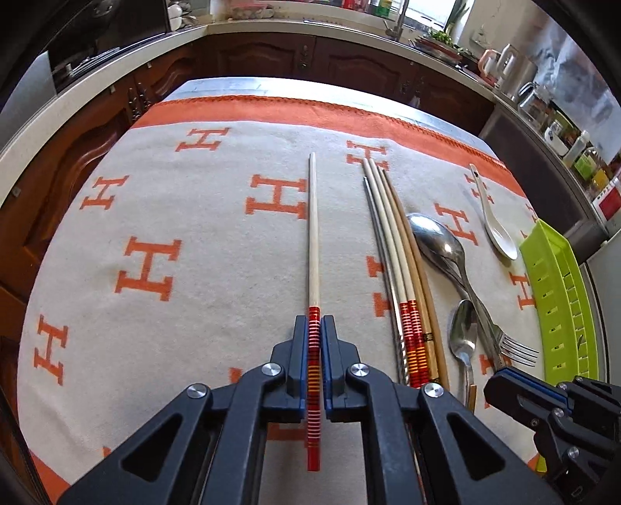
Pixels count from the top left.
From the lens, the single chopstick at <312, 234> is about 0.16 m away.
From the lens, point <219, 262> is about 0.14 m away.
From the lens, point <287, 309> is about 0.14 m away.
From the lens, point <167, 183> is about 0.17 m away.
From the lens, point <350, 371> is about 0.08 m away.
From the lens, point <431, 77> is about 0.57 m away.
